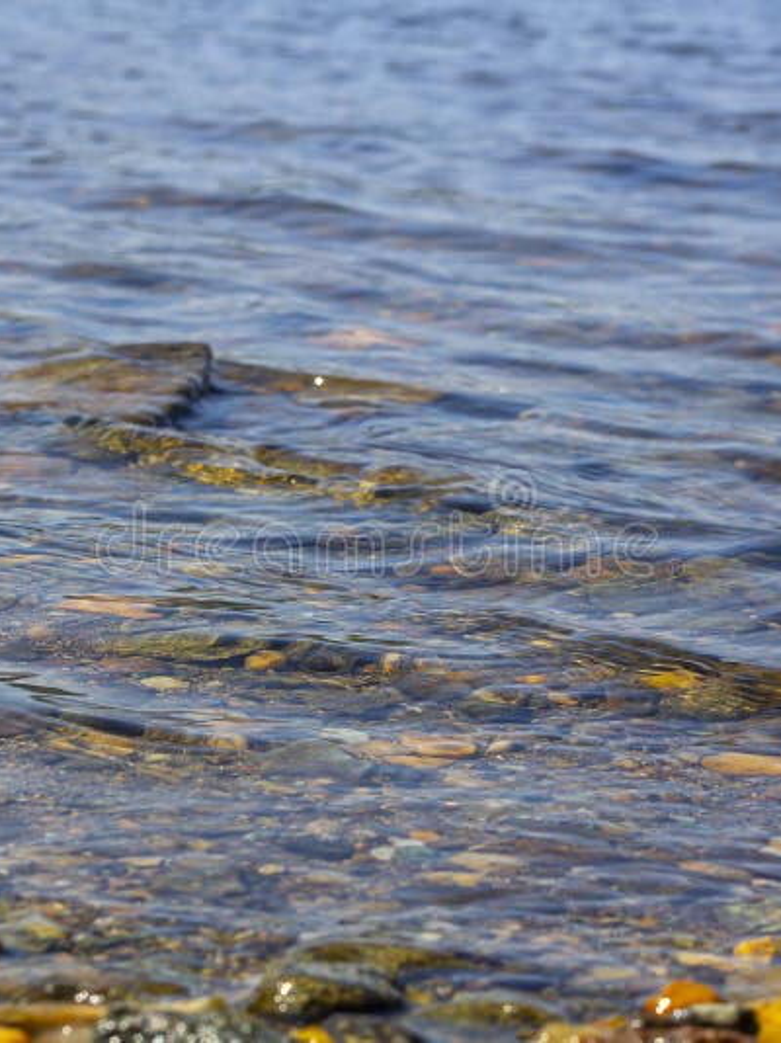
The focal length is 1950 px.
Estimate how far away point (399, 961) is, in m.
3.365
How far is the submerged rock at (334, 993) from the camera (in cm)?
313.3
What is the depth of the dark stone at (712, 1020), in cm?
308.4
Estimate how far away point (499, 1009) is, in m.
3.207
